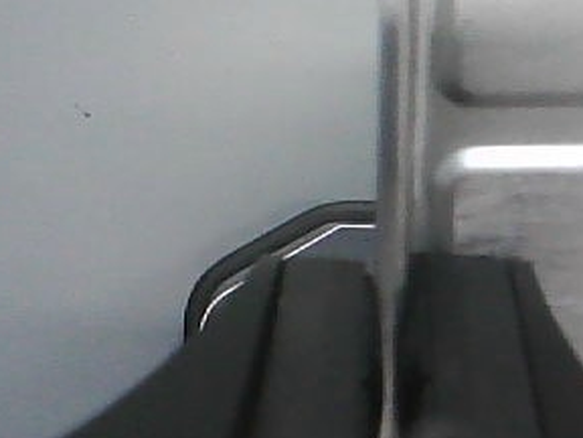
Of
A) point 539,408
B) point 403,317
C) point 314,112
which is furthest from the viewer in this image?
point 314,112

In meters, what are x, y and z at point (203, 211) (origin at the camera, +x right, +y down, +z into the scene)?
(-0.079, -0.007, 0.912)

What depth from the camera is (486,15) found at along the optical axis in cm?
12.5

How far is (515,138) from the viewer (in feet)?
0.424

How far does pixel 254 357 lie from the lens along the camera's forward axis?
3.76 inches

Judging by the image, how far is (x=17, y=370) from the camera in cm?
93.8

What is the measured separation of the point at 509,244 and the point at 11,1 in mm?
839

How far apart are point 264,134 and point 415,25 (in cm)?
78.6

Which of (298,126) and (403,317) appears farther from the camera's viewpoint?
(298,126)

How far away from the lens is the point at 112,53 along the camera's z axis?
2.957 ft

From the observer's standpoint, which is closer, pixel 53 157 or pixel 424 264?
pixel 424 264

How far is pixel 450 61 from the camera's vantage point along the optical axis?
128 mm

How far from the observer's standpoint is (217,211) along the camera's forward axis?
0.910 meters

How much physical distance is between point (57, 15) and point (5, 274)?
0.776ft

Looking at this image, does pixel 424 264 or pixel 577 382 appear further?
pixel 424 264

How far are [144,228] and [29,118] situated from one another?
0.464ft

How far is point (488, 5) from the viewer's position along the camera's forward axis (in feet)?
0.408

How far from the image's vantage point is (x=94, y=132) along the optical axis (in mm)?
911

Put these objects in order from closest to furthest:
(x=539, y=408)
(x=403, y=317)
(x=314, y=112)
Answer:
1. (x=539, y=408)
2. (x=403, y=317)
3. (x=314, y=112)

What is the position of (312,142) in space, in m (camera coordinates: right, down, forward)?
(0.019, -0.069, 0.909)

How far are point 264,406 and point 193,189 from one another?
825 millimetres

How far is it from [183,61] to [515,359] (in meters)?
0.831

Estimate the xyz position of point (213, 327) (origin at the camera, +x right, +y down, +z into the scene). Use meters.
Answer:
(-0.008, 0.011, 0.102)
